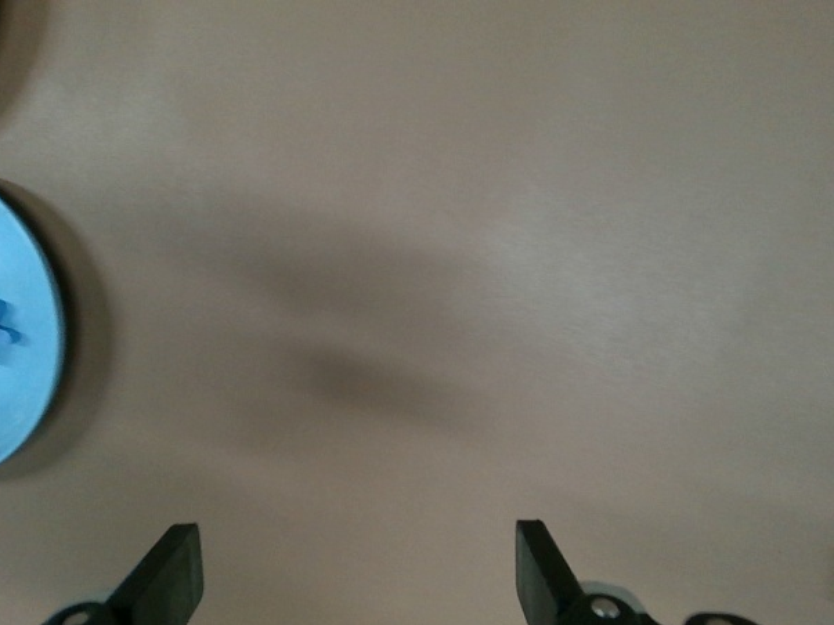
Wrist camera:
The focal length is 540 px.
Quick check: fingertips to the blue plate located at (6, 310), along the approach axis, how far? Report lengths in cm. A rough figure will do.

About 17 cm, forward only.

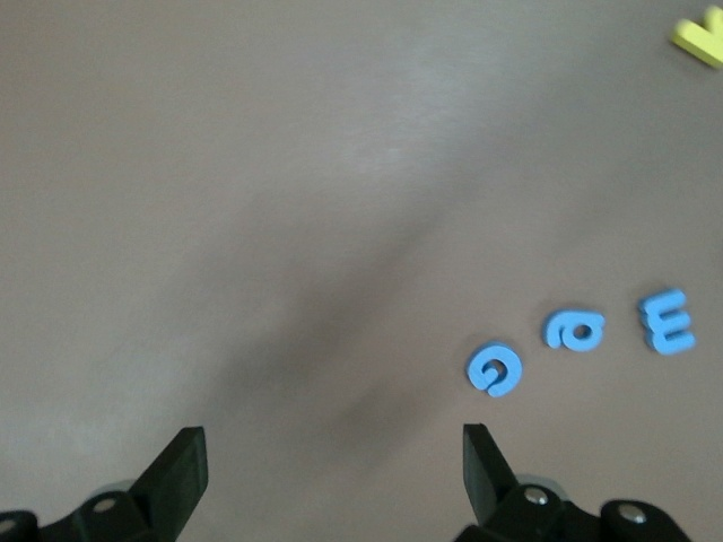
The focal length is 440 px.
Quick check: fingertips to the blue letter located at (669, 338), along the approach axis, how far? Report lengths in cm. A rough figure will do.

About 10 cm, forward only.

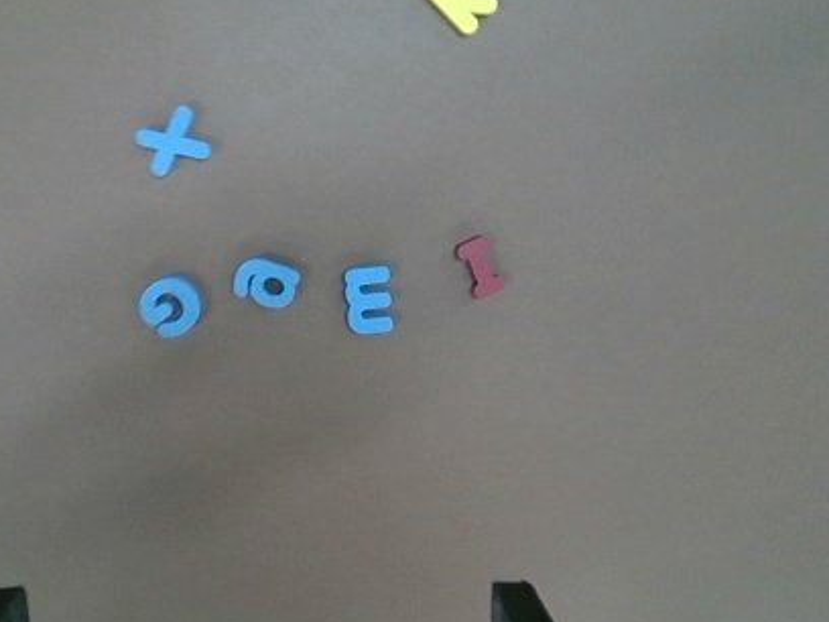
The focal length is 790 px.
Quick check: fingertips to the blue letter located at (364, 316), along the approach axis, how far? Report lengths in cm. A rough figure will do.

About 27 cm, forward only.

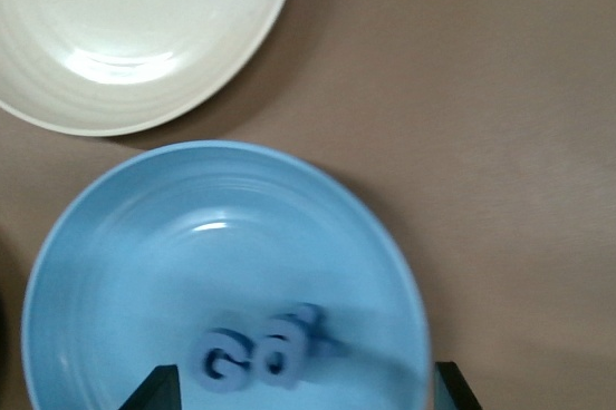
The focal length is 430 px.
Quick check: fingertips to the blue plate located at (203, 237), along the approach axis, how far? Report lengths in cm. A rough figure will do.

About 6 cm, forward only.

